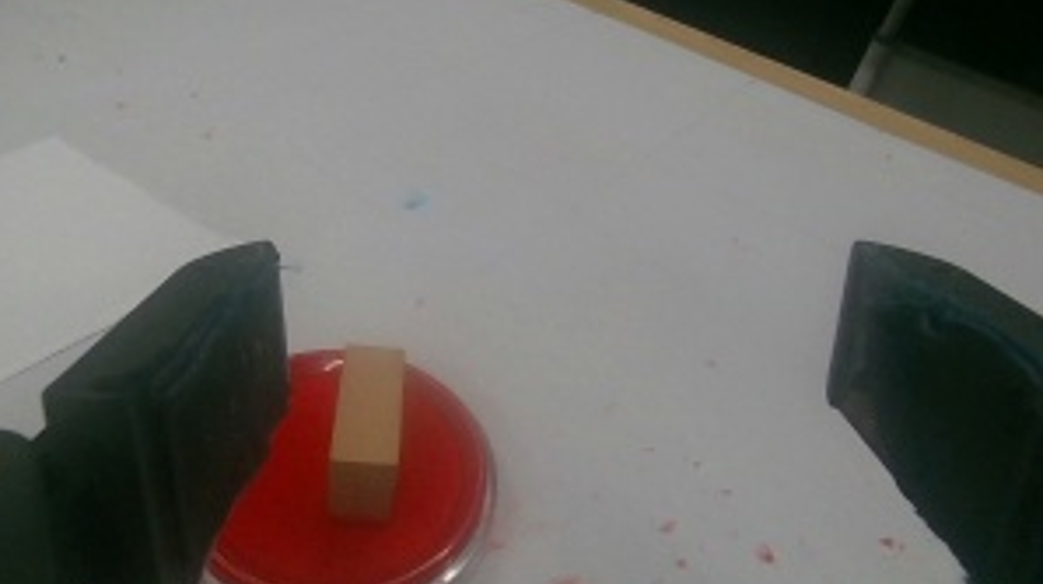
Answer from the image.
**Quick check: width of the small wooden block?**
1.5 centimeters

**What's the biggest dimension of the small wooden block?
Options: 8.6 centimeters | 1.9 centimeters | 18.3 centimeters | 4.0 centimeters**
4.0 centimeters

